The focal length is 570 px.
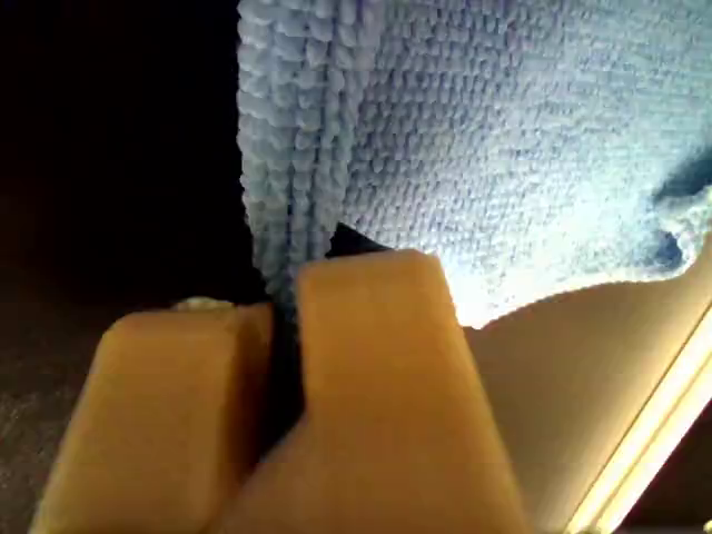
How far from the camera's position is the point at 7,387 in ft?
0.440
